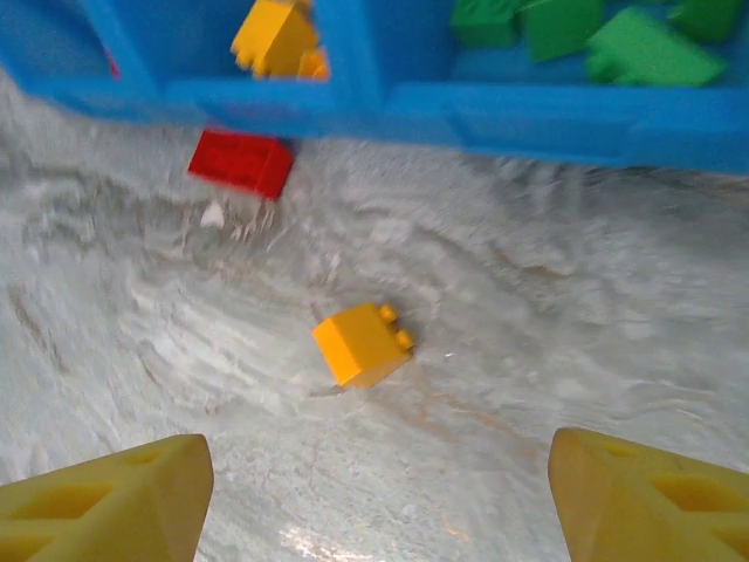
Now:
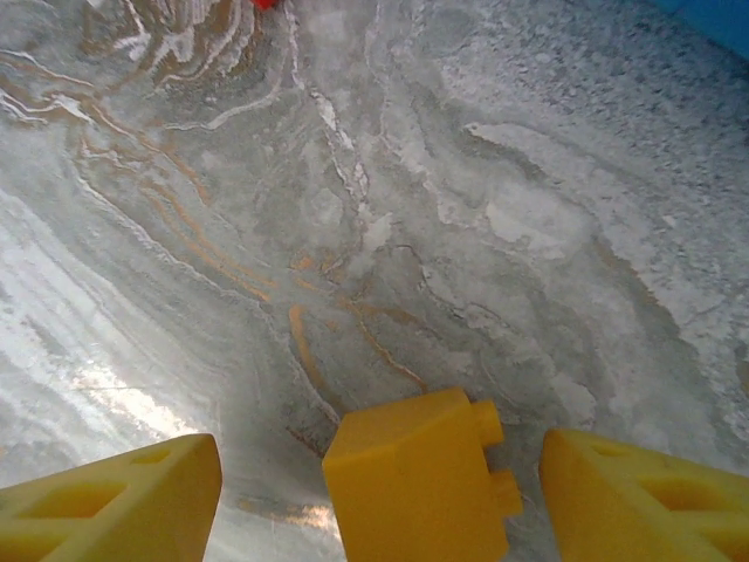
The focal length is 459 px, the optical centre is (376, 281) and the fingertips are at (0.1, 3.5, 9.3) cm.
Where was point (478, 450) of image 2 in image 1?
[379, 321]
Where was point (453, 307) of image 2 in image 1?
[370, 278]
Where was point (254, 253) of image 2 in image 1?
[293, 289]
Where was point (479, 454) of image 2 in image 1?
[380, 323]
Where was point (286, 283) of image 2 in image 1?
[307, 295]
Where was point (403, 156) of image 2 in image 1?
[335, 230]
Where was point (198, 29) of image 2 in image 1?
[256, 218]
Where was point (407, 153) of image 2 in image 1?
[337, 228]
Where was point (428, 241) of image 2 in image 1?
[354, 256]
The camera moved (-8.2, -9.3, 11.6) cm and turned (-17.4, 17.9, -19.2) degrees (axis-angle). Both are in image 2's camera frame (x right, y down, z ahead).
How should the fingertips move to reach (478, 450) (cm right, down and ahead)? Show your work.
In image 1: (379, 321)
Lens distortion: small
Corrected for the turn = (379, 321) rotated by (17.4, -17.9, 19.2) degrees = (241, 153)
Shift in y = 153 - 450 = -297 px
Pixels from centre = 153 - 281 = -128 px
Depth = (focal length * move down - pixels from centre * move ahead) / shift = (459 * (-9.3) - (-128) * 11.6) / (-297) = (-4268.7 - (-1484.8)) / (-297) = -2783.9 / (-297) = 9.4 cm
Right of the camera = (x - centre x) * depth / focal length = (478 - 376) * 9.4 / 459 = 2.1 cm
Down from the camera = (y - centre y) * depth / focal length = (450 - 281) * 9.4 / 459 = 3.5 cm
From the fingertips = (right, down, depth) - fingertips = (2.1, 3.5, 9.4) - (0.1, 3.5, 9.3) = (2.0, 0.0, 0.1) cm
Between the fingers? yes
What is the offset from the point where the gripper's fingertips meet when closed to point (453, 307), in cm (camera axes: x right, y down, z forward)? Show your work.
In image 1: (370, 278)
Lens distortion: small
Corrected for the turn = (370, 278) rotated by (17.4, -17.9, 19.2) degrees = (245, 103)
Shift in x = 245 - 453 = -208 px
Pixels from centre = 245 - 376 = -131 px
Depth = (focal length * move right - pixels from centre * move ahead) / shift = (459 * (-8.2) - (-131) * 11.6) / (-208) = (-3763.8 - (-1519.6)) / (-208) = -2244.2 / (-208) = 10.8 cm
Right of the camera = (x - centre x) * depth / focal length = (453 - 376) * 10.8 / 459 = 1.8 cm
Down from the camera = (y - centre y) * depth / focal length = (307 - 281) * 10.8 / 459 = 0.6 cm
From the fingertips = (right, down, depth) - fingertips = (1.8, 0.6, 10.8) - (0.1, 3.5, 9.3) = (1.7, -2.9, 1.5) cm
Between the fingers? no
